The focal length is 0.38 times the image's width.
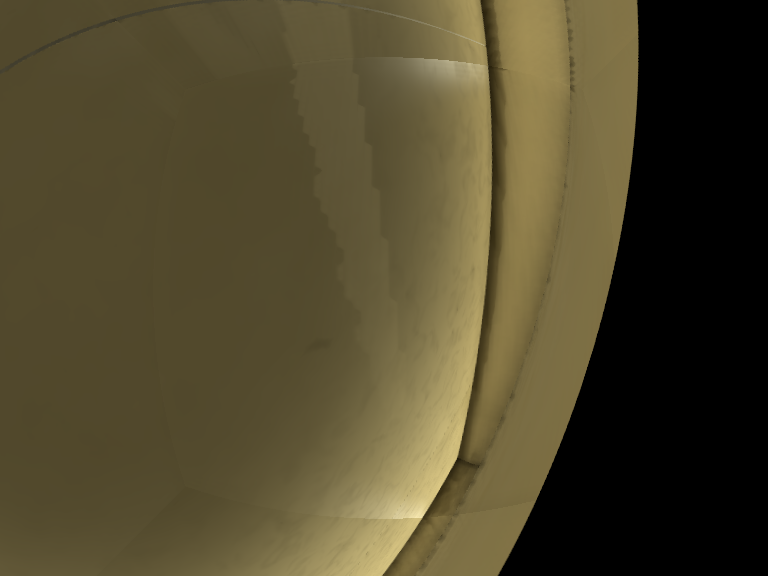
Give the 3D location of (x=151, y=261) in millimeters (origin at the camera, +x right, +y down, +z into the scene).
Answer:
(-65, -7, 64)

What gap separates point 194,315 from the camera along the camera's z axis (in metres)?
0.080

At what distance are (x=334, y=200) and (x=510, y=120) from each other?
27.3 cm

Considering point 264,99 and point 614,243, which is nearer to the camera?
point 614,243

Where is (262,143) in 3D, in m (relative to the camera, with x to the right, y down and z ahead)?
(-0.041, -0.048, 0.084)

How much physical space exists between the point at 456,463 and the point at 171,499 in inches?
43.30

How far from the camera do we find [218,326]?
0.290 ft

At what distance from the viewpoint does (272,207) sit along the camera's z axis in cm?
9.6

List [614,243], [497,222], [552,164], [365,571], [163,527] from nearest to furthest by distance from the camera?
[614,243]
[163,527]
[552,164]
[497,222]
[365,571]

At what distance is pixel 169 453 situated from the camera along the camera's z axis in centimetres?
7.5

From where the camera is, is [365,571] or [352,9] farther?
[365,571]

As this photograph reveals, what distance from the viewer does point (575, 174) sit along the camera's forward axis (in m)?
0.071

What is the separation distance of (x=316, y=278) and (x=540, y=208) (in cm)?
31.1

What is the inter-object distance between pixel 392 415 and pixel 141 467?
21.0cm

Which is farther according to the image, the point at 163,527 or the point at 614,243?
the point at 163,527

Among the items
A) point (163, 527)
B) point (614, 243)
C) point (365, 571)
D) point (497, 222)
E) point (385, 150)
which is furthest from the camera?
point (365, 571)

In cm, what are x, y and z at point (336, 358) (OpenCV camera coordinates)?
(-2.5, 3.8, 15.2)

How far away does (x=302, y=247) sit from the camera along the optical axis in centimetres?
11.4

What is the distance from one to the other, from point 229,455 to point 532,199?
379 millimetres

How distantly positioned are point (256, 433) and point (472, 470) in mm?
1074

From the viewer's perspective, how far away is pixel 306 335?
12.8 cm

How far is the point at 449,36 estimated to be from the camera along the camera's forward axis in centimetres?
16.4

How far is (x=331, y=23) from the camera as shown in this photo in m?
0.085
